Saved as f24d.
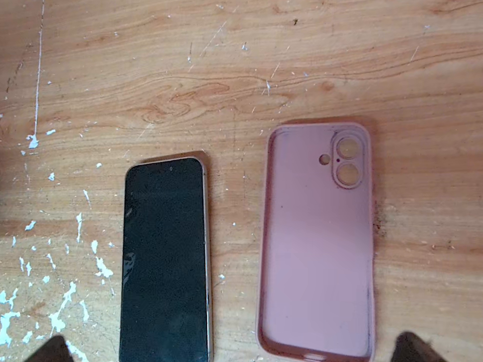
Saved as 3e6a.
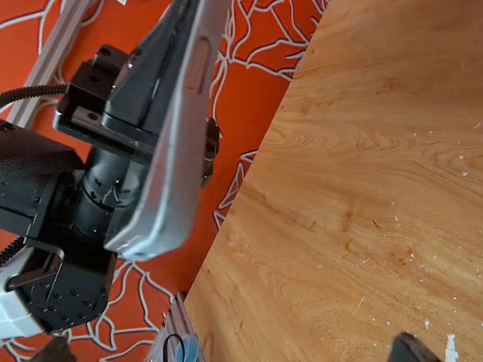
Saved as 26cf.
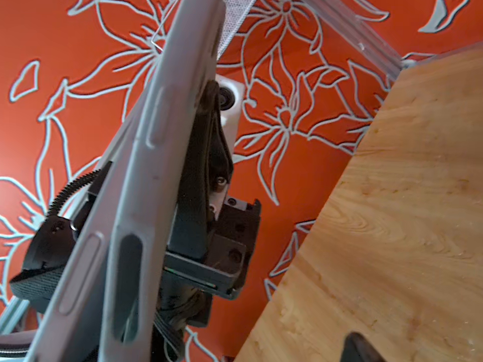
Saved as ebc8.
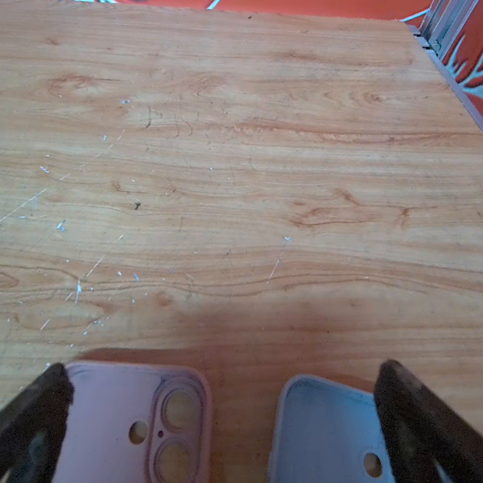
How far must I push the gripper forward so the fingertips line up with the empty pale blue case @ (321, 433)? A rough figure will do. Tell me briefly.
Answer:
2 cm in the pointing direction.
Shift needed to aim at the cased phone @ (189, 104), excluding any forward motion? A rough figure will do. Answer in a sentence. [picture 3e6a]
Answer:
The move is 1 cm left and 6 cm up.
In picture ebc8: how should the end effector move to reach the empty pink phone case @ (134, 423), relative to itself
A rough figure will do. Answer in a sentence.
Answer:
Travel 4 cm left, 6 cm down and 2 cm forward.
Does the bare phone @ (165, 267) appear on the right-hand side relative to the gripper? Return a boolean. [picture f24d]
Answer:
False
